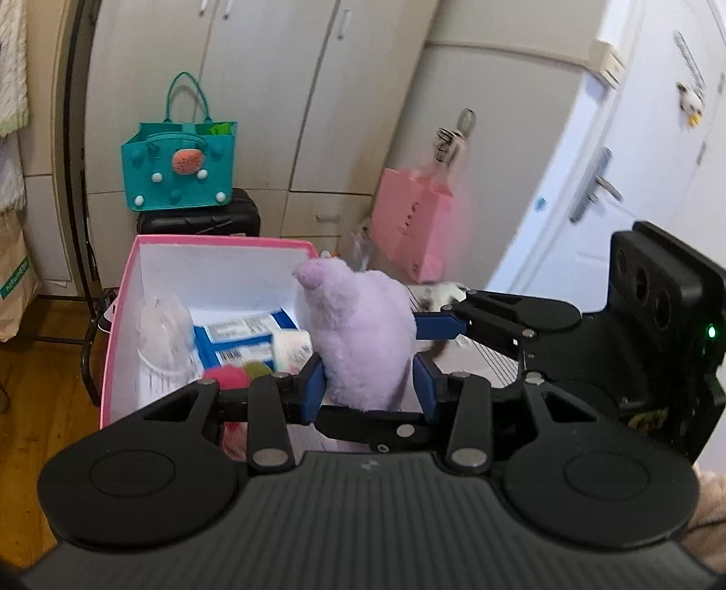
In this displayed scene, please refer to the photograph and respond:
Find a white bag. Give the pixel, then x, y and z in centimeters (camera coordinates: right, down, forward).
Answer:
(164, 331), at (-19.5, 4.9, 28.0)

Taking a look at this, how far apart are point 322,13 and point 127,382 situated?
1029 millimetres

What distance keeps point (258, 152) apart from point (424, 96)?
59.0cm

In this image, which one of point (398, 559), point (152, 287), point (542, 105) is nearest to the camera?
point (398, 559)

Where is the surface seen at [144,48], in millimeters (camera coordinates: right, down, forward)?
(-595, -622, 592)

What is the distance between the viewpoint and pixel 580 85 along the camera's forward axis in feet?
1.720

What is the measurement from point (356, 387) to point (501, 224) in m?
0.738

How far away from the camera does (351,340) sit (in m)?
0.138

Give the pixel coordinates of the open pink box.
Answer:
(123, 291)

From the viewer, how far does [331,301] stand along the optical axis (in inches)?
5.43

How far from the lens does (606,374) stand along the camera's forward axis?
0.412 feet

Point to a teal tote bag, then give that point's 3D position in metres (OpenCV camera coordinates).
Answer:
(179, 168), at (-0.446, -0.267, 0.686)

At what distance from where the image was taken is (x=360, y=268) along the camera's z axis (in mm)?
1270

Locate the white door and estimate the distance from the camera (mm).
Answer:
(626,191), 769 mm

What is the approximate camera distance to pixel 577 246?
83.3cm

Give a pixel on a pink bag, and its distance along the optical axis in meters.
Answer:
[413, 223], 0.960 meters

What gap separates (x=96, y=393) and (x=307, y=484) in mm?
1098

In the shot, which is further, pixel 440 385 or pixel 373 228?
pixel 373 228

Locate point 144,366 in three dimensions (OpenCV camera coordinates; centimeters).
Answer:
(-23.2, 9.0, 28.9)

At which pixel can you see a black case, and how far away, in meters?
(200, 218), 0.799 meters

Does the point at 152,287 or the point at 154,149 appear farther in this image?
the point at 154,149

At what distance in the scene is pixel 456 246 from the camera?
3.004 feet

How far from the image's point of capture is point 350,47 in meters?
0.876
